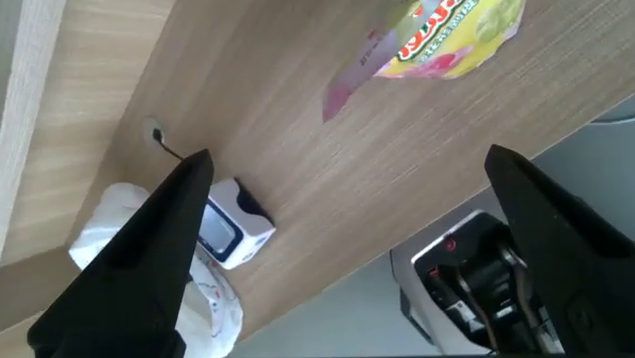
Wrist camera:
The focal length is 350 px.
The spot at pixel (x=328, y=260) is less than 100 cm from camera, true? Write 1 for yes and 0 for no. 1
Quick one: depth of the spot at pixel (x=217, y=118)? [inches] 21.6 in
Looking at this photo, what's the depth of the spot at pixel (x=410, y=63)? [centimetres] 29.8 cm
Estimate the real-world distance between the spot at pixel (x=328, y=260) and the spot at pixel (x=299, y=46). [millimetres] 297 mm
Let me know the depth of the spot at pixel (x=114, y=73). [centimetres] 55.3 cm
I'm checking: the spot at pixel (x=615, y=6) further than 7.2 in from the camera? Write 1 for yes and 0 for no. 1
